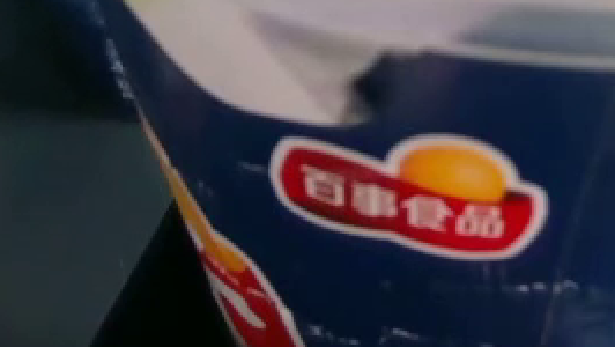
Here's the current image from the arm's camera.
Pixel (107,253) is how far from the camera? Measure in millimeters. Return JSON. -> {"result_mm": 296}
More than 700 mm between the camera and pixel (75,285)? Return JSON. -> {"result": false}
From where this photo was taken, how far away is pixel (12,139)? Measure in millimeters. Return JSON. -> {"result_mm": 323}
